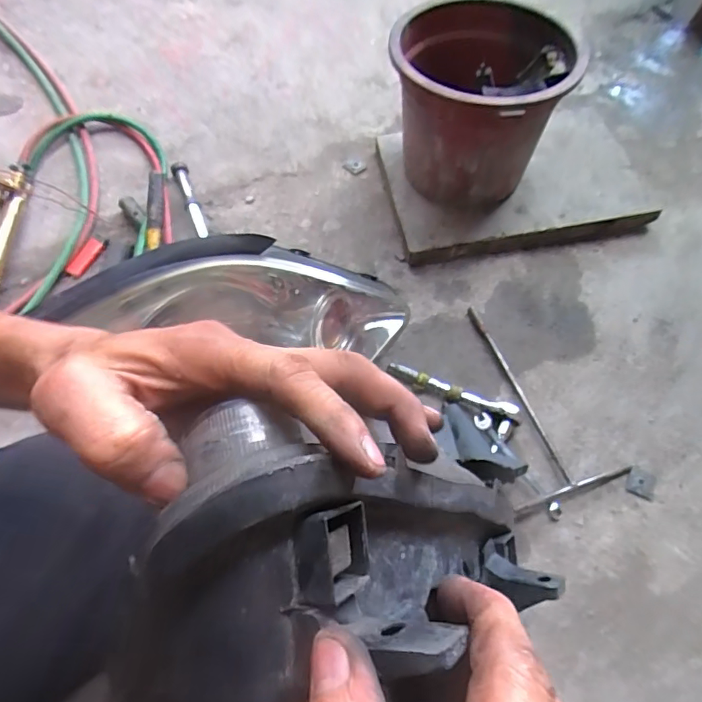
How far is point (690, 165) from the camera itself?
0.96 metres

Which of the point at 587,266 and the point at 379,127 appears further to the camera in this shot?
the point at 379,127

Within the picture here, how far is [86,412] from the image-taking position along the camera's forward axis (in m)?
0.17

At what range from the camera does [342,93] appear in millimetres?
1001

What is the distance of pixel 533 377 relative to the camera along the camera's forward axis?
71.1cm

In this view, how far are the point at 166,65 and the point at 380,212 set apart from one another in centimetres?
48.7

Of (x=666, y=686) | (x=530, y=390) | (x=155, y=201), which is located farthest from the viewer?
(x=155, y=201)

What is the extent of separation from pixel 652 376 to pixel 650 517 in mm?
210

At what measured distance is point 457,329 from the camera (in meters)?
0.75

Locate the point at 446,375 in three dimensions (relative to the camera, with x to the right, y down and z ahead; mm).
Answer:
(137, 35, 709)

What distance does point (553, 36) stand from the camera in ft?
2.55

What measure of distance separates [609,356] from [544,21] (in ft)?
1.71

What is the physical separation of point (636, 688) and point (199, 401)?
59.2cm

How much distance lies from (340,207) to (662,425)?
1.948 feet

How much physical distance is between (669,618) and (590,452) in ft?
0.65

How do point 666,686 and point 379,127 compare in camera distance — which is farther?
point 379,127

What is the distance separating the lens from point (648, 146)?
99.1cm

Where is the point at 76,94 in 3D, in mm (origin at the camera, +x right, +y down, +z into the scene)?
(-487, -457, 898)

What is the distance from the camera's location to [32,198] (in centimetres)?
79.5

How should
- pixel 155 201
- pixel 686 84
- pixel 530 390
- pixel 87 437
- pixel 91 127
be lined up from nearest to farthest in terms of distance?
pixel 87 437, pixel 530 390, pixel 155 201, pixel 91 127, pixel 686 84

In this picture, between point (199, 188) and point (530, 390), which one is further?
point (199, 188)

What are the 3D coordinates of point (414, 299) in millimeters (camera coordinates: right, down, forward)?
(100, -81, 777)

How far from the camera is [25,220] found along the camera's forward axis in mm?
796
